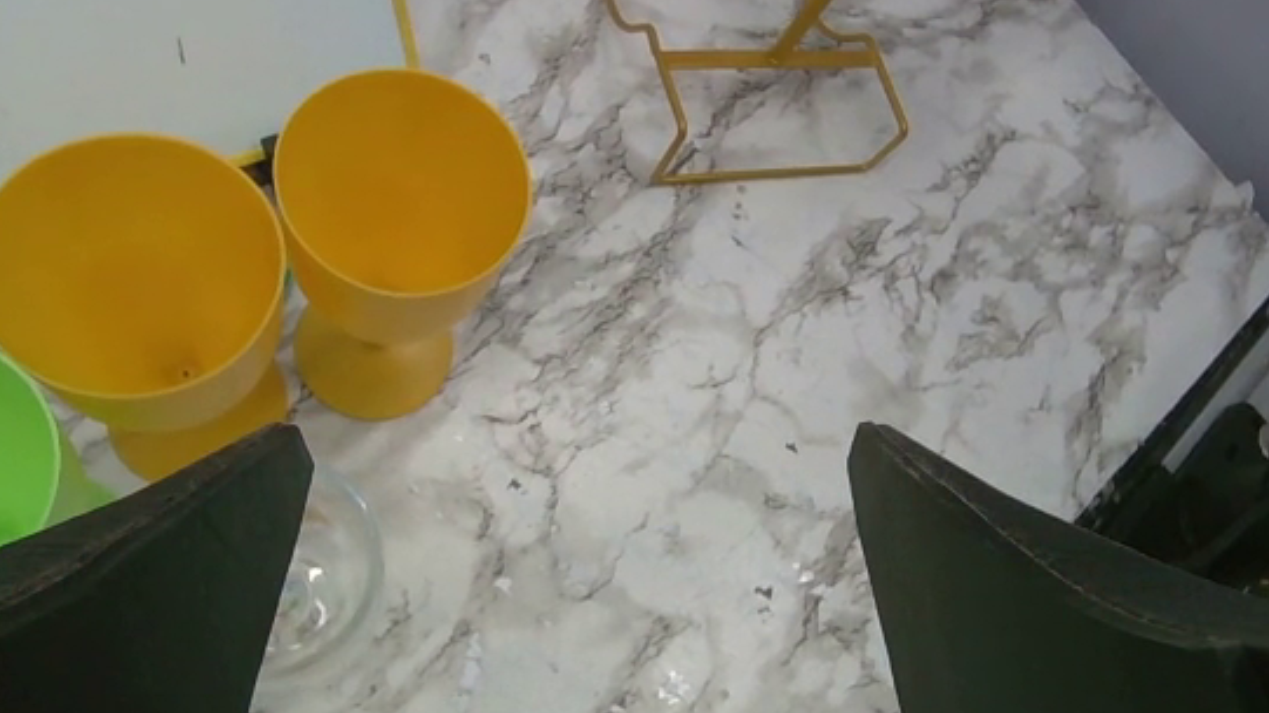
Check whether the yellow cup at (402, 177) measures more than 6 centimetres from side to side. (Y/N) Y
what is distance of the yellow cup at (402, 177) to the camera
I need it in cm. 35.4
